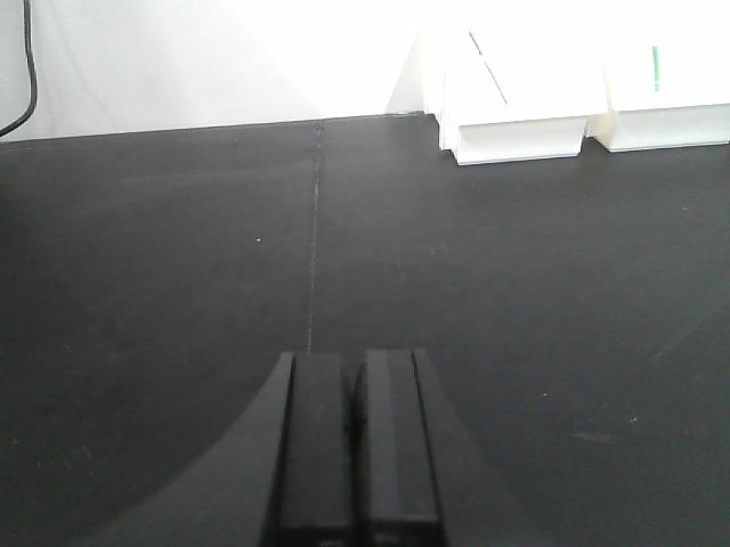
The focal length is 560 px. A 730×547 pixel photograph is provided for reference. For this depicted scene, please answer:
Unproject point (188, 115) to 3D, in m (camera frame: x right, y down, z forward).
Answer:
(-0.226, -0.184, 0.788)

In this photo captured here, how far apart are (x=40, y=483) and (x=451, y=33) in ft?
1.84

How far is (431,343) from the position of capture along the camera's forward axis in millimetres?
362

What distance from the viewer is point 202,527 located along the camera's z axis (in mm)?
65

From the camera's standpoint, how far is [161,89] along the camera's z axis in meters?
0.77

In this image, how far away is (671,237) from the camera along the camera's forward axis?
0.45 meters

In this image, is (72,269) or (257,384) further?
(72,269)

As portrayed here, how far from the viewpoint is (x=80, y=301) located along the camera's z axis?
42.9 centimetres

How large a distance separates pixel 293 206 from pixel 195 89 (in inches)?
12.59

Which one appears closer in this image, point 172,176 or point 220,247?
point 220,247

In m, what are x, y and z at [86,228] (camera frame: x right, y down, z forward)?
(-0.252, -0.018, 0.540)

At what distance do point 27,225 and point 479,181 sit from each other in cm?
44.8

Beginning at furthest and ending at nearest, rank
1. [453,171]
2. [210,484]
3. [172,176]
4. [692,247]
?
[172,176] > [453,171] > [692,247] > [210,484]

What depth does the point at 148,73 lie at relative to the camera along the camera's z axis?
0.76 meters

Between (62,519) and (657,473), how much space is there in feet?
0.93

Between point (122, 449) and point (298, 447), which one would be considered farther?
point (122, 449)

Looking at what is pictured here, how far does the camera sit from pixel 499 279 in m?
0.42

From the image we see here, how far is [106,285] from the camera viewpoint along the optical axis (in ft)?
1.47

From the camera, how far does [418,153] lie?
0.65 meters

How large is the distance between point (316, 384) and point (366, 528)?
3.3 cm

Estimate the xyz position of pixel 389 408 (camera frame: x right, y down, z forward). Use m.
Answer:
(0.006, 0.027, 0.094)

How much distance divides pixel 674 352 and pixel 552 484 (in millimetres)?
132

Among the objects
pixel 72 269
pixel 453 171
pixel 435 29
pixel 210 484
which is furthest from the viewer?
pixel 435 29
